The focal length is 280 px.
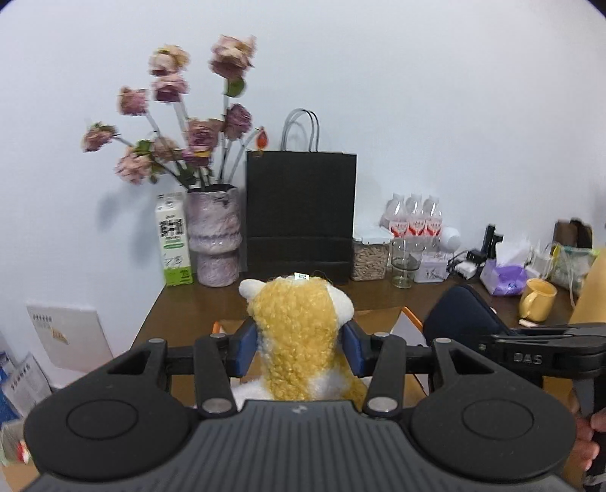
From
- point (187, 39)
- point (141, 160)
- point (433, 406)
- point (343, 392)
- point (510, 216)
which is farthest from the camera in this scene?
point (510, 216)

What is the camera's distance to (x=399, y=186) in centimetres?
76.5

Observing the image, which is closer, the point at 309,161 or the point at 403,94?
the point at 309,161

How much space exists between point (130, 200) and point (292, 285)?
2.448 ft

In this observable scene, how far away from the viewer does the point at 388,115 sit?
2.258 feet

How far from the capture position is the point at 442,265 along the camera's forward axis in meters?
0.721

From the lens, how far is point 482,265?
0.791 meters

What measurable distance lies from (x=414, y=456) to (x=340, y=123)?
754 millimetres

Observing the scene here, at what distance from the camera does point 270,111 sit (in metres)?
0.655

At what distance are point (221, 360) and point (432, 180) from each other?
84.3 centimetres

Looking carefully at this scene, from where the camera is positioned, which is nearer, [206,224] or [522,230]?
[206,224]

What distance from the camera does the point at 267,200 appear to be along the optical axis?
0.634m

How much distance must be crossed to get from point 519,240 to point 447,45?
0.635m

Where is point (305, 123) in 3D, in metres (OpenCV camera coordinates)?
(0.010, -0.337, 0.677)

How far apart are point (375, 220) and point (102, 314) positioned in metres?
0.968

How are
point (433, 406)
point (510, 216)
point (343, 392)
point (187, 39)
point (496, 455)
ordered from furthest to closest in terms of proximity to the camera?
point (510, 216)
point (187, 39)
point (343, 392)
point (433, 406)
point (496, 455)

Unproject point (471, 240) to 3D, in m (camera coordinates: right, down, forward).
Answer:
(0.592, -0.044, 0.857)

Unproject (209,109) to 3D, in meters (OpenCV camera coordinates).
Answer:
(-0.237, -0.372, 0.635)

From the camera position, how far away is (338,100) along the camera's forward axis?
2.174 ft

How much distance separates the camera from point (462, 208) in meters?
0.811

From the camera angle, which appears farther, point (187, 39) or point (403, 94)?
point (403, 94)

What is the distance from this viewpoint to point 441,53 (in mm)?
621

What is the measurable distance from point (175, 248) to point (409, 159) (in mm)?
680
